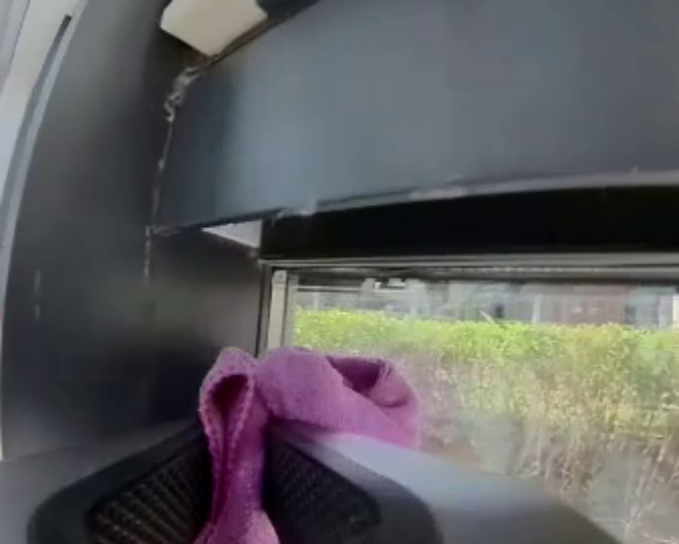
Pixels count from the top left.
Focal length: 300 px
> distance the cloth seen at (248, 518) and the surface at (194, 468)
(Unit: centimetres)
3.2 centimeters
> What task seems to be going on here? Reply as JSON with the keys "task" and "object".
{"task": "probably wiping or cleaning around a window", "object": "purple cloth"}
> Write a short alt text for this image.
A purple cloth held up near a window overlooking a green hedge.
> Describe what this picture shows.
A purple cloth is bunched up in a dark gripper in front of a window, with dark panels around it and a sunlit hedge outside.
